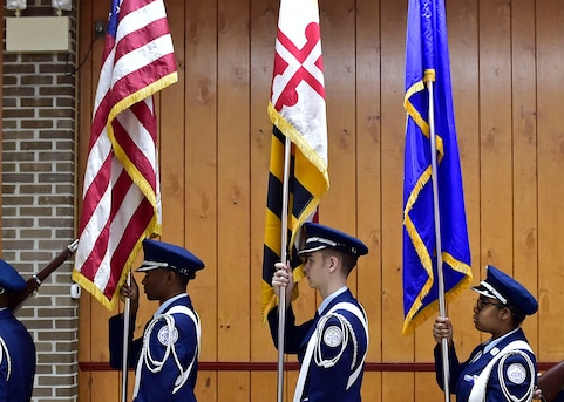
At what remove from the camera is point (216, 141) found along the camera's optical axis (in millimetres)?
4819

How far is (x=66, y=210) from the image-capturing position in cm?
468

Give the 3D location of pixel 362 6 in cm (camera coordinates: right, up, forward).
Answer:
(47, 111, 488)

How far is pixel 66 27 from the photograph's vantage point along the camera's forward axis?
4.74 metres

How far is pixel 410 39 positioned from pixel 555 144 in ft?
6.40

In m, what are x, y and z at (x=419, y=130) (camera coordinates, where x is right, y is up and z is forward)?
(0.51, 0.26, 3.12)

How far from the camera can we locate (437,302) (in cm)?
308

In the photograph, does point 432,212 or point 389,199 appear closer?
point 432,212

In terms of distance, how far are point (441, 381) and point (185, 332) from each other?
98cm

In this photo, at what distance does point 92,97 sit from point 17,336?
2189 millimetres

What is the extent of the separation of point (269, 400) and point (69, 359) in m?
1.13

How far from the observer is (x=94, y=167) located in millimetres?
3210

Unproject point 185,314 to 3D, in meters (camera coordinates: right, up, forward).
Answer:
(-0.34, -0.41, 2.96)

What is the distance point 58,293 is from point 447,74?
8.40ft

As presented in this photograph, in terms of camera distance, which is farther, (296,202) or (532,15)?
(532,15)

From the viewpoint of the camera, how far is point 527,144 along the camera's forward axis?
15.6 feet

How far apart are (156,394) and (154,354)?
0.14m

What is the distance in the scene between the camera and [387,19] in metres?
4.86

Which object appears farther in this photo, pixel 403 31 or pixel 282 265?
pixel 403 31

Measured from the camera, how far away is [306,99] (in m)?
3.12

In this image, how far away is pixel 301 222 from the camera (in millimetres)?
3084
